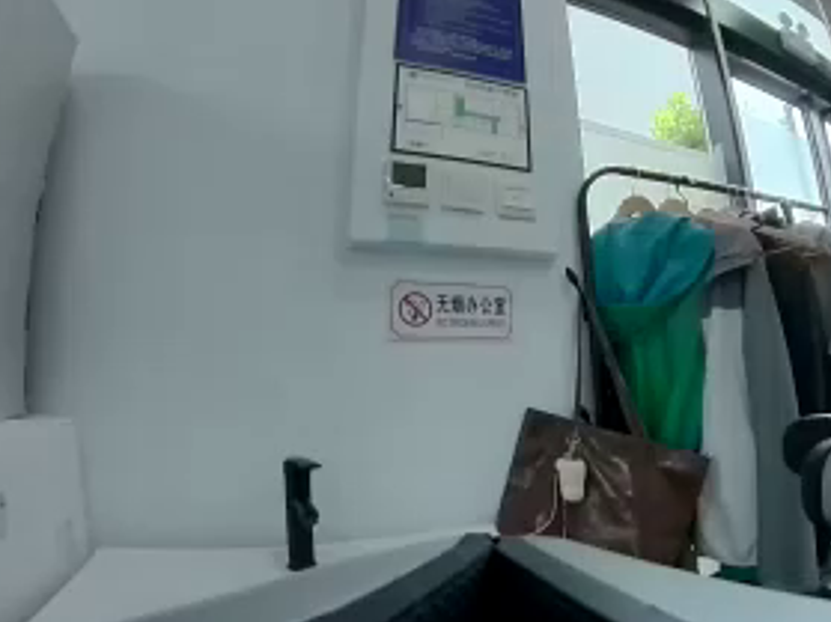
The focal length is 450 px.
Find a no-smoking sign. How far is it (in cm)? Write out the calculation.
Position in the image: (427, 311)
Edges: (391, 309), (510, 309)
Size in the image = 510 − 391 = 119 px
Actual size ≈ 23.4 cm
Depth = focal length × actual size ÷ size in the image = 450 × 23.4 ÷ 119 = 88.5 cm
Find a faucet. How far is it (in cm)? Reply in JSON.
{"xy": [302, 513], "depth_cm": 61.6}
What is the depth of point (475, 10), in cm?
88.9
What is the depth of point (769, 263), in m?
0.87
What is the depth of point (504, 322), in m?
0.89
